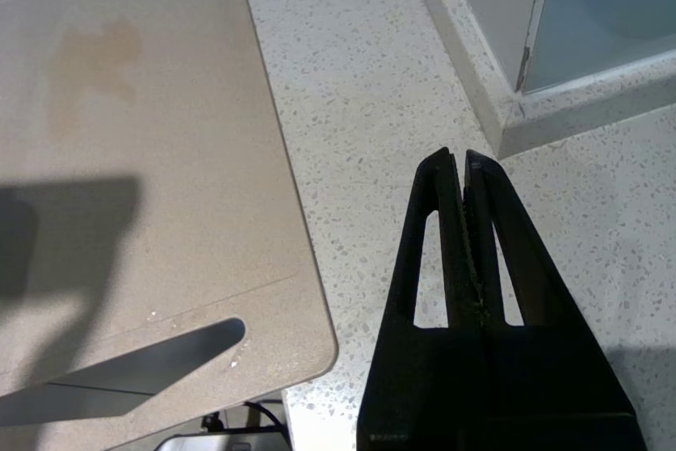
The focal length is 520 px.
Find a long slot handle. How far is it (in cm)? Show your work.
Location: (126, 368)
Opposite edges: (2, 426), (231, 347)
Span in pixels = √((231 − 2)² + (426 − 347)²) = 242 px
Physical span ≈ 13.1 cm
Depth = focal length × physical span ÷ span in pixels = 520 × 13.1 ÷ 242 = 28.1 cm
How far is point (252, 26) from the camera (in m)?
0.411
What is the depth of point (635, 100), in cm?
34.0
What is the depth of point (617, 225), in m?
0.324
